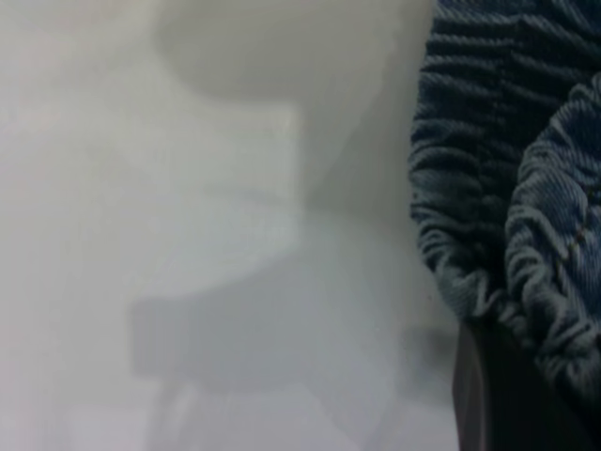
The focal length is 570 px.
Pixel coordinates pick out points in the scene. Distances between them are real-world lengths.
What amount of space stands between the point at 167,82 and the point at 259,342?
0.240 feet

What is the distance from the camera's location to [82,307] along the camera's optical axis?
0.154 metres

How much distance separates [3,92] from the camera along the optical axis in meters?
0.140

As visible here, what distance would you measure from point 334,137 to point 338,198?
0.016 metres

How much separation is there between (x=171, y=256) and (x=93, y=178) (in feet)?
0.092

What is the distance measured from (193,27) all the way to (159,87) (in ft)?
0.056

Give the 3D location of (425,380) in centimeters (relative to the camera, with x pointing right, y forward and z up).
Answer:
(3.5, 16.8, -4.3)

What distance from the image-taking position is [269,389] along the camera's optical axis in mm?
165

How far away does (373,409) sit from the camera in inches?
6.66

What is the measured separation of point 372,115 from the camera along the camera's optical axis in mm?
149

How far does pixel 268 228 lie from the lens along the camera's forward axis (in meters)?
0.154

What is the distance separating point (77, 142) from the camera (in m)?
0.147

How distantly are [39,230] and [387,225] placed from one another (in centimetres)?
9.1

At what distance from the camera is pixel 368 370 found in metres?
0.166

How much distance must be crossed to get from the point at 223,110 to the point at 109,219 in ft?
0.136

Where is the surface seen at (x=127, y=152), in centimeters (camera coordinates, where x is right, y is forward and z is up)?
(-4.6, 14.8, 2.0)

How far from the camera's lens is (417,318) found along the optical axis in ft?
0.535

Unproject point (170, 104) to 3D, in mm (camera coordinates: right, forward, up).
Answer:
(-34, 146, 32)
